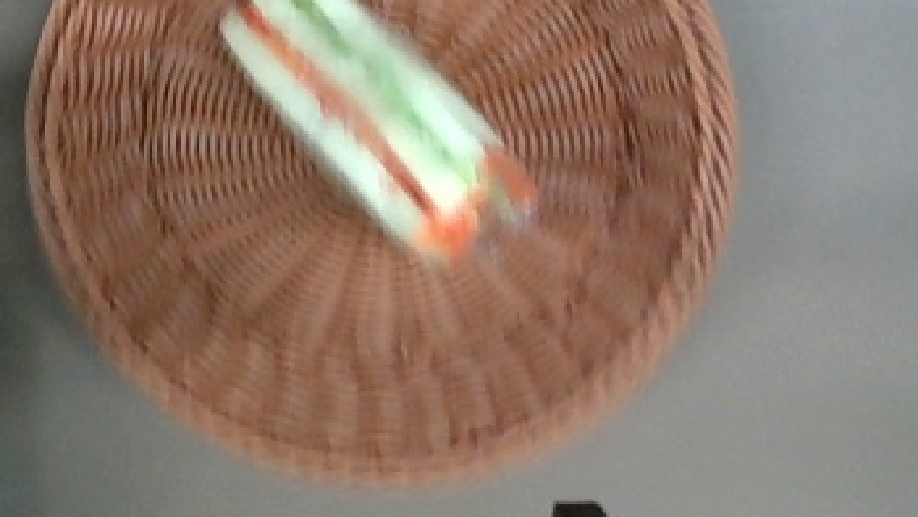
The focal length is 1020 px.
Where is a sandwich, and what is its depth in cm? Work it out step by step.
Location: (371, 108)
Edges: (319, 162), (424, 62)
Size in pixels = √((424 − 319)² + (162 − 62)²) = 145 px
True size ≈ 5.4 cm
Depth = focal length × true size / size in pixels = 1020 × 5.4 / 145 = 38.0 cm
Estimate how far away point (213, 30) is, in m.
0.454
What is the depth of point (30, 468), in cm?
52.0
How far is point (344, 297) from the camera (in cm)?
48.0
